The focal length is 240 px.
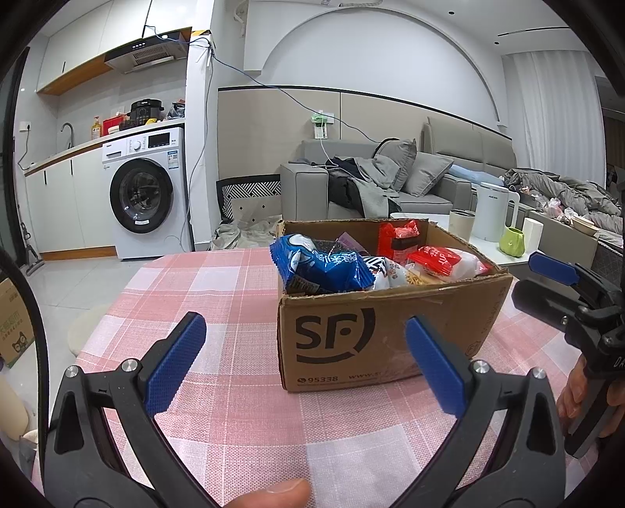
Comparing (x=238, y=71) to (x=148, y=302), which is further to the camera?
(x=238, y=71)

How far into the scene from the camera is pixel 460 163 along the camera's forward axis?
2.058 meters

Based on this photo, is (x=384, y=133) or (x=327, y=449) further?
(x=384, y=133)

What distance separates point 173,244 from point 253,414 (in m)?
1.527

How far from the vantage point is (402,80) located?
1841 mm

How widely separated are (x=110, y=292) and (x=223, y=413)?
1407 mm

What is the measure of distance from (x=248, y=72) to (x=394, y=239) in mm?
2070

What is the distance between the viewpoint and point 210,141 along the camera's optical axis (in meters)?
1.489

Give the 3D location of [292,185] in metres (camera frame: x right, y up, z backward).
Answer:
(-0.077, 0.335, -1.342)

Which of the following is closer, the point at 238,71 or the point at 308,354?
the point at 308,354

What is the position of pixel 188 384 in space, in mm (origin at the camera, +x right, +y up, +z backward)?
(-111, -133, -178)

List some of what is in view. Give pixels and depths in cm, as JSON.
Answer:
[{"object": "woven pink checked cloth", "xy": [218, 391], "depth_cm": 17.7}, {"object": "blue snack bag", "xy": [320, 266], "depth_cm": 16.0}]

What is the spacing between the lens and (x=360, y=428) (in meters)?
0.146

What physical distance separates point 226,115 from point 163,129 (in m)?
0.667

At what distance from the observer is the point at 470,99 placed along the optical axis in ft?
6.594

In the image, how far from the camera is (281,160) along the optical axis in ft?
6.337

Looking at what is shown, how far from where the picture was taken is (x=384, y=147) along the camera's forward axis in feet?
5.489

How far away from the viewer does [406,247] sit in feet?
0.865
